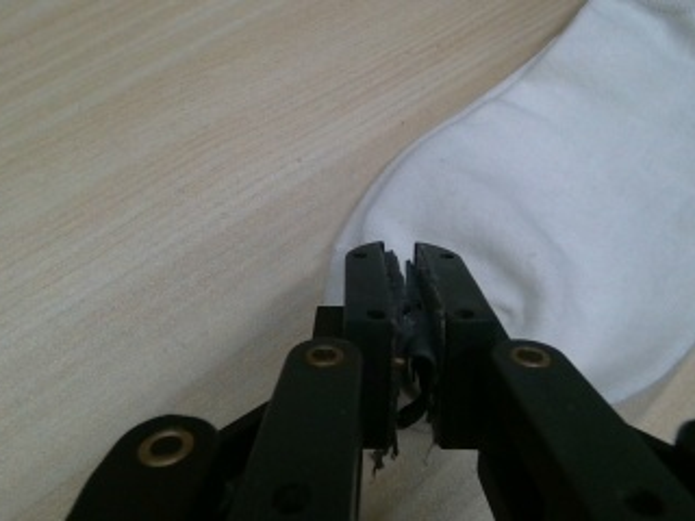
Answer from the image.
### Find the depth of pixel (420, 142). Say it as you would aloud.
one hundred thirty-eight millimetres

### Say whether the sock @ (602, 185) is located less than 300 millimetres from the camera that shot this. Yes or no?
yes

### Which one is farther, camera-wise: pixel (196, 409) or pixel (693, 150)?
pixel (693, 150)

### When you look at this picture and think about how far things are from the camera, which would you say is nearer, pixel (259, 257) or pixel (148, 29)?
pixel (259, 257)

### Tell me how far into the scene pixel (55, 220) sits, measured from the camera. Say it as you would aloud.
one hundred sixteen millimetres

